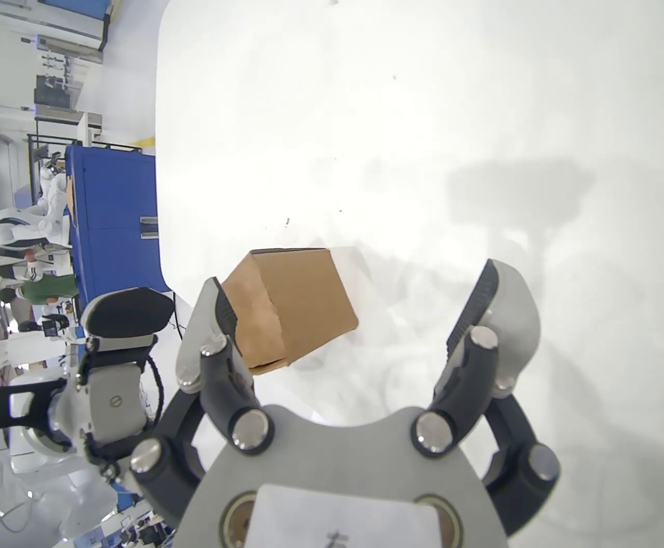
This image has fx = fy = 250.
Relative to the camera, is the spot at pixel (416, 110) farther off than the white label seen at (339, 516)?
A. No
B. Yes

B.

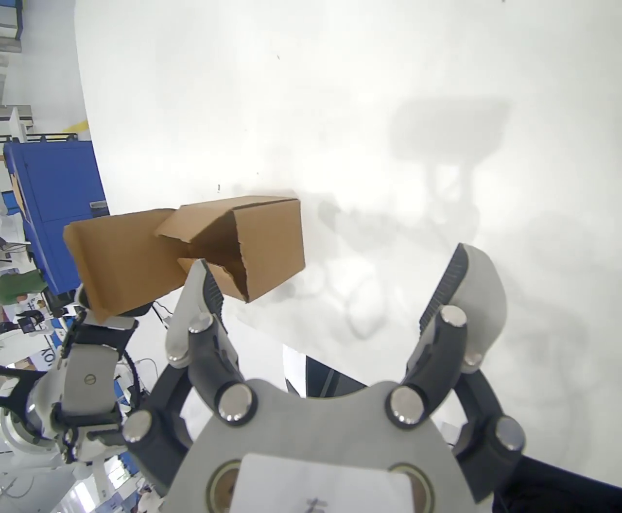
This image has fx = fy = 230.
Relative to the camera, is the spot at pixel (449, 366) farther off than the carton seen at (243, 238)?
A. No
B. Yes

A.

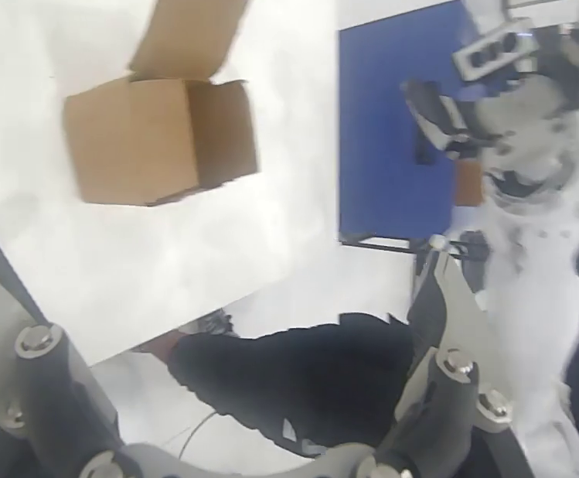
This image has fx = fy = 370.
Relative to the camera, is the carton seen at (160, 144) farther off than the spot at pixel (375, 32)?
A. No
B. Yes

A.

